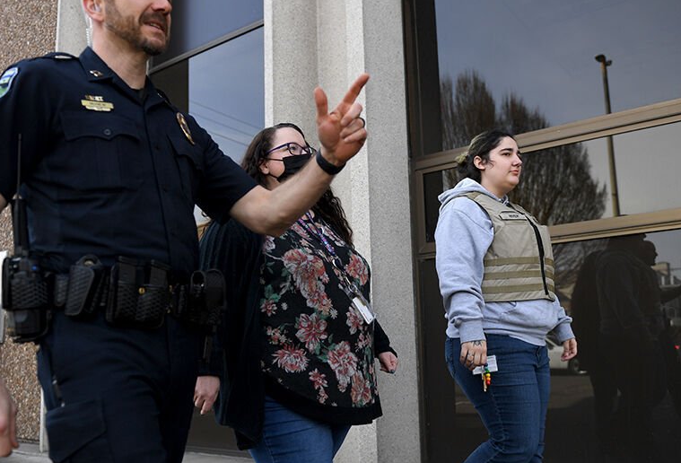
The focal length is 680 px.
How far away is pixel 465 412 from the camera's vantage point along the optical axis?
4684mm

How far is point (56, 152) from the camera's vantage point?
1.74 meters

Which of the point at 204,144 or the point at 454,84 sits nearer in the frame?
the point at 204,144

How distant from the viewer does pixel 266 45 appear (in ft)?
17.3

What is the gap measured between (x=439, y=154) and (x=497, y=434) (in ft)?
8.87

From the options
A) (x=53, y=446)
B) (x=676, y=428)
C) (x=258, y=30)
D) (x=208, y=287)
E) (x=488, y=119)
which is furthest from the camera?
(x=258, y=30)

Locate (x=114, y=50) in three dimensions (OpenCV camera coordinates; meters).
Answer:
(-0.64, -0.51, 1.97)

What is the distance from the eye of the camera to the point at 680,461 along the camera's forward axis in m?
3.82

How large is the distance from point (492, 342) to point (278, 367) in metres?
1.06

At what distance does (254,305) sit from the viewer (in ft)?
7.52

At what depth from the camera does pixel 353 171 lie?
4.67m

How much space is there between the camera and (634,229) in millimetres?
4121

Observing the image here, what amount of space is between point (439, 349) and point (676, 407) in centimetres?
159

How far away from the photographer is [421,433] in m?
4.78

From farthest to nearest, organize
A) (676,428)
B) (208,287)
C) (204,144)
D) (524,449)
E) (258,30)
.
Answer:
(258,30) > (676,428) > (524,449) > (204,144) > (208,287)

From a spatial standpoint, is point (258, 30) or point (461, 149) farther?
point (258, 30)

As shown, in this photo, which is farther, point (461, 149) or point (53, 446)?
point (461, 149)

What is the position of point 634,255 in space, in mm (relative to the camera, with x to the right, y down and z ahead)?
(1820, 146, 4130)

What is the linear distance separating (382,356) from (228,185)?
107 centimetres

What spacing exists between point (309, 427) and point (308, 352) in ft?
0.83

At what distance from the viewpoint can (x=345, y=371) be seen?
7.75ft

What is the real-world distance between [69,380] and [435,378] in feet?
11.8

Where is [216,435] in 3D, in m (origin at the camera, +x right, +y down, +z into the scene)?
(-1.09, 1.81, 6.00)
